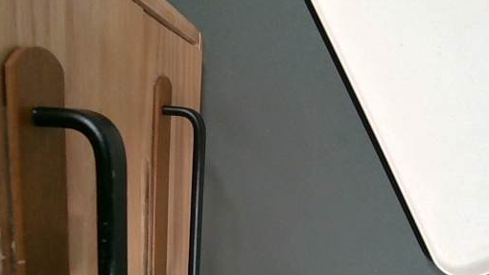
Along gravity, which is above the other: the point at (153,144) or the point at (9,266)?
The point at (9,266) is higher.
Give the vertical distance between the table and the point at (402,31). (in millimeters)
Its height is 0 mm.
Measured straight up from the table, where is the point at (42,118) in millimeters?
Its height is 284 mm.
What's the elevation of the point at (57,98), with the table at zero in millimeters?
Its height is 270 mm.
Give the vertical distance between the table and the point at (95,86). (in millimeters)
It's 233 mm up.
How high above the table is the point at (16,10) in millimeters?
It's 285 mm up.
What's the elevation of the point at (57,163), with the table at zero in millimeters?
It's 272 mm up.
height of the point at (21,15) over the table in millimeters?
Its height is 282 mm.
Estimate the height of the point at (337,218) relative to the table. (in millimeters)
It's 0 mm up.
